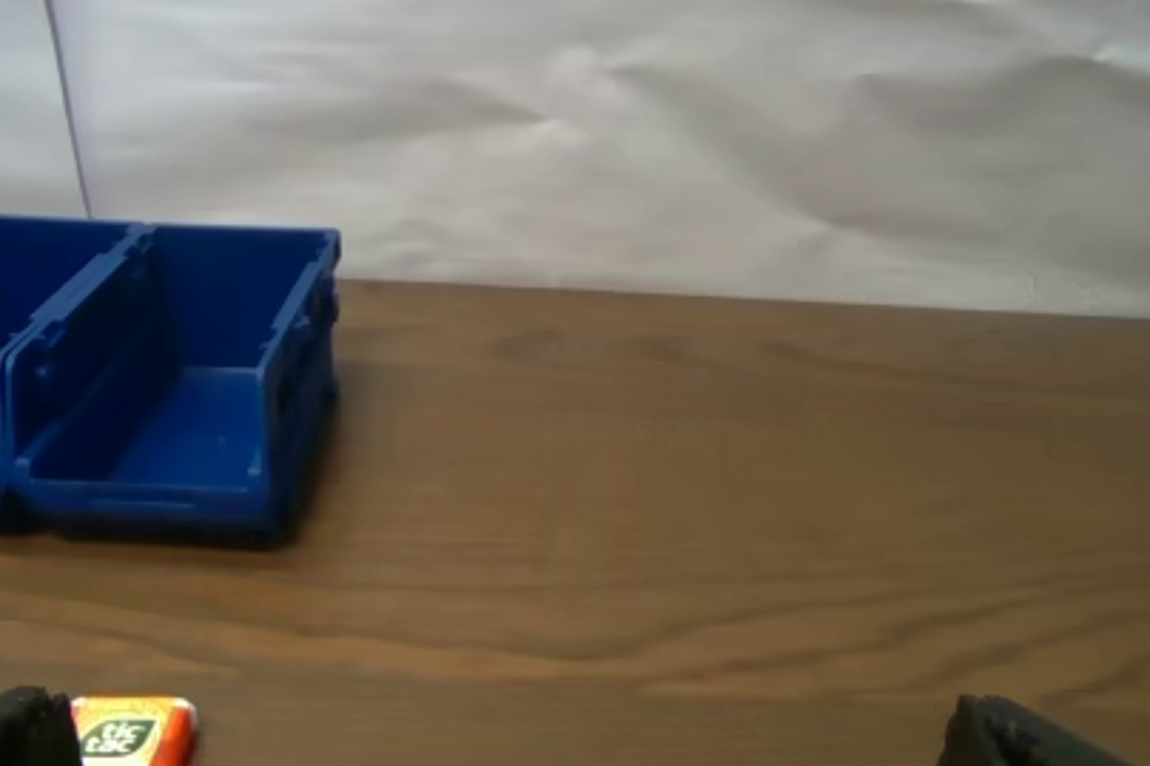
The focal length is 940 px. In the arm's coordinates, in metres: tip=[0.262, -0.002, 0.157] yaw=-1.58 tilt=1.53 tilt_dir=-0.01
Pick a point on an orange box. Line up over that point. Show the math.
Orange box: at (135, 730)
Spot straight below the gripper: below the image
Offset right in the image ≈ -0.113 m
Offset up in the image ≈ 0.120 m
Image right, in the arm's axes = (cos(yaw), sin(yaw)) = (cos(-1.58), sin(-1.58)) = (-0.009, -1.000)
Image up, in the arm's axes = (-sin(yaw), cos(yaw)) = (1.000, -0.009)
Move = offset right × image right + offset up × image up = -0.113 × (-0.009, -1.000) + 0.120 × (1.000, -0.009) = (0.121, 0.112) m
Target = tip + move = (0.262, -0.002) + (0.121, 0.112) = (0.383, 0.110) m
Distance to move = √(0.121² + 0.112²) = 0.165 m
Lined up to begin with (within 0.02 m)? 0.165 ≥ 0.02, so no
